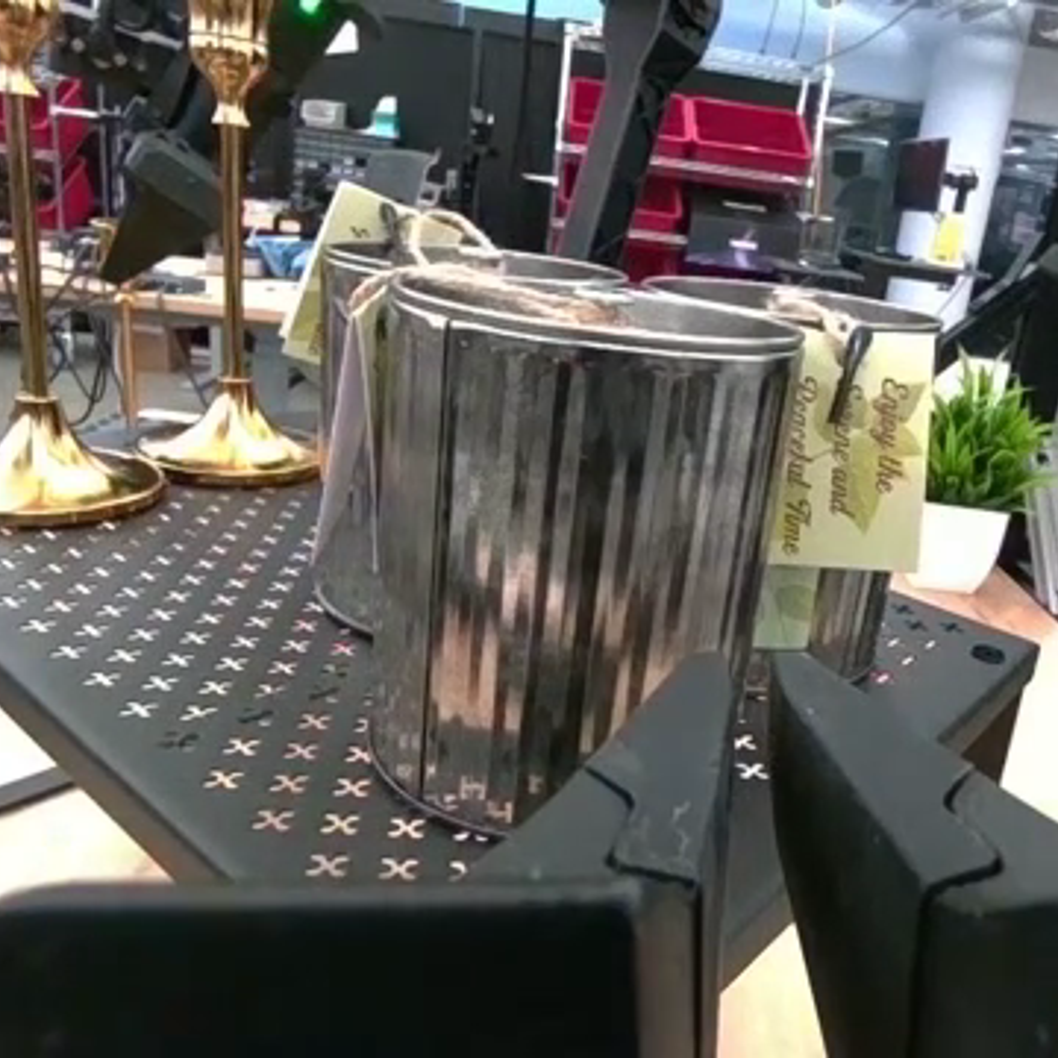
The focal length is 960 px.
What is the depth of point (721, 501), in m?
0.160
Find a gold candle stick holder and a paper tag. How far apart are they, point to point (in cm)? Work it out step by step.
Gold candle stick holder: at (33, 480), depth ≈ 27.3 cm
Paper tag: at (850, 483), depth ≈ 20.2 cm
Offset in the image plane ≈ 22.2 cm
Depth offset = 27.3 - 20.2 = 7.1 cm
Straight-line distance = √(offset in the image plane² + depth offset²) = √(22.2² + 7.1²) = 23.3 cm
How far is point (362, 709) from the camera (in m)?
0.205
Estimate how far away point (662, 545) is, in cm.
15.7
